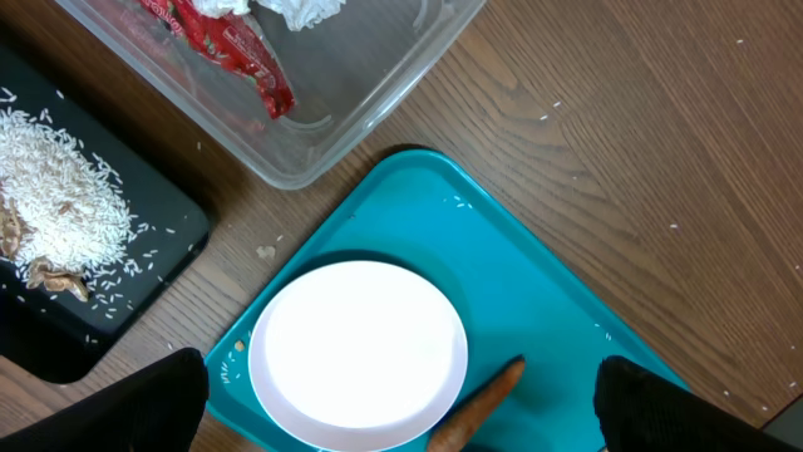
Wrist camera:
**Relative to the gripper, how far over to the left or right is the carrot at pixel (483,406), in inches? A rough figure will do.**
It comes to 3 inches right.

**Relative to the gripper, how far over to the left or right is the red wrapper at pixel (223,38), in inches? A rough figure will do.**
It comes to 5 inches left.

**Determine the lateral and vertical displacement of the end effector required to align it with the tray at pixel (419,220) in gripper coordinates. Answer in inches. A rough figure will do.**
Shift 1 inch right and 3 inches down.

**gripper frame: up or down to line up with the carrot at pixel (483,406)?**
It's down in the gripper's frame.

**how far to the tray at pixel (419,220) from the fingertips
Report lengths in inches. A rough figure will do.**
About 10 inches straight-line.

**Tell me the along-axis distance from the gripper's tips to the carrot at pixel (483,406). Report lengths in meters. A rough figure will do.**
0.19 meters from the fingertips.

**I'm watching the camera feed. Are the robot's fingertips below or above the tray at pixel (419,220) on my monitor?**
The robot's fingertips appear below the tray at pixel (419,220) in the shot.

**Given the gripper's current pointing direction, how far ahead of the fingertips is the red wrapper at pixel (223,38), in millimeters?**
Approx. 220 millimeters.

